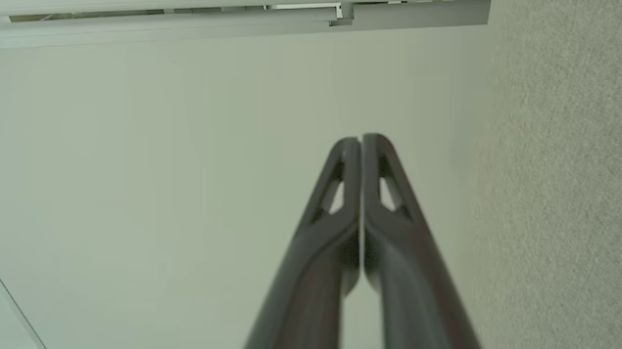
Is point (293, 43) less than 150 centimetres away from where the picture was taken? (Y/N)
Y
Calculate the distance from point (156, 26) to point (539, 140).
They're about 62.4 centimetres apart.
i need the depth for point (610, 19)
The camera is 20.0 centimetres from point (610, 19).
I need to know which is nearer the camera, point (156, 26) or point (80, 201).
Point (156, 26) is in front.
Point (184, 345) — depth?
129.8 centimetres.
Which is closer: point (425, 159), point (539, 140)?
I'd say point (539, 140).
